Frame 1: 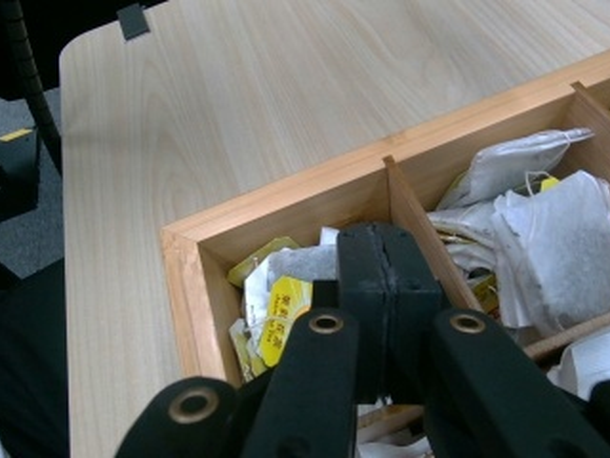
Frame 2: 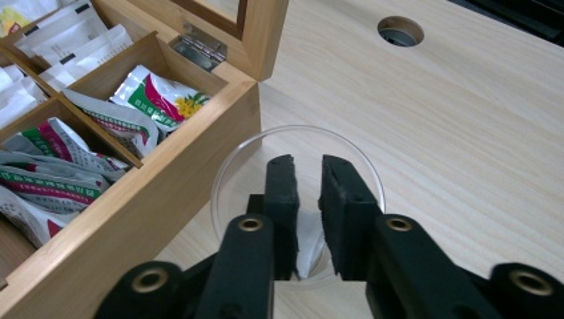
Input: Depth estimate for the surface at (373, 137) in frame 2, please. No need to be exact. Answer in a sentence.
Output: It's 24 cm away.
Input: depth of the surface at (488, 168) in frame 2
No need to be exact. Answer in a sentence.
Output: It's roughly 23 cm from the lens.
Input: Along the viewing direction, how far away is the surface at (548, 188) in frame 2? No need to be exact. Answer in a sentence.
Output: It's about 23 cm away.
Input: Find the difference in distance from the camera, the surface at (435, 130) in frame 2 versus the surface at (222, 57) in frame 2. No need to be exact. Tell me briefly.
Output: 7 cm farther.
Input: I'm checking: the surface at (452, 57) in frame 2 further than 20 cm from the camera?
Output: Yes.
